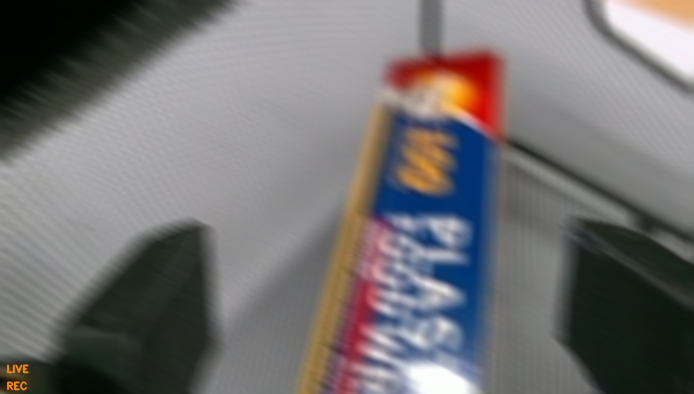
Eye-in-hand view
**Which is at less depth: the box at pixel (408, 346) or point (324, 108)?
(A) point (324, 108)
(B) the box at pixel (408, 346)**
B

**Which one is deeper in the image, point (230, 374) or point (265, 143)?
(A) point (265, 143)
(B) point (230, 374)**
A

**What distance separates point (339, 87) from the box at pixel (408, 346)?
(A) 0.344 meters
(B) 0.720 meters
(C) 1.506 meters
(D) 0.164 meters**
D

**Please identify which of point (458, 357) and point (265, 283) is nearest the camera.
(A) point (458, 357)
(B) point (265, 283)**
A

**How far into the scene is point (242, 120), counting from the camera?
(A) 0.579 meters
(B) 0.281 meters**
B

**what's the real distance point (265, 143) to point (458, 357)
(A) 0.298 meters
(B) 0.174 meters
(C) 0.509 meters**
B

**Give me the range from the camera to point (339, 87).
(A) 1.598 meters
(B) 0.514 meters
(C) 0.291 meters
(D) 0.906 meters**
C

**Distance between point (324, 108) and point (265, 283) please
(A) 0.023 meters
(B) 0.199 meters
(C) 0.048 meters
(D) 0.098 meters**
D

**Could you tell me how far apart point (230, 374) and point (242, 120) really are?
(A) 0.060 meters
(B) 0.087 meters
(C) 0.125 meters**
C

